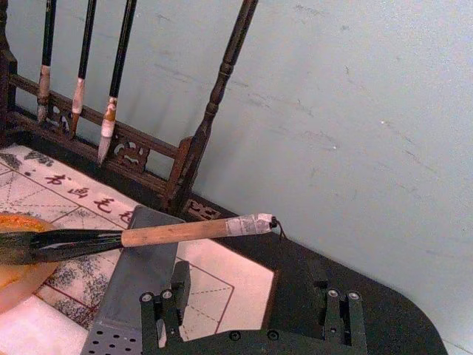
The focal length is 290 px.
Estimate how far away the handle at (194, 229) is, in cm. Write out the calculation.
Physical span ≈ 11.2 cm
Edges: (122, 237), (271, 222)
Span in pixels = √((271 − 122)² + (237 − 222)²) = 150 px
Depth = focal length × physical span / span in pixels = 290 × 11.2 / 150 = 21.7 cm
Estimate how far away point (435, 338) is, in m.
0.361
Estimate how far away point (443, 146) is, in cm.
34.8
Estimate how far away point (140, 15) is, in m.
0.394
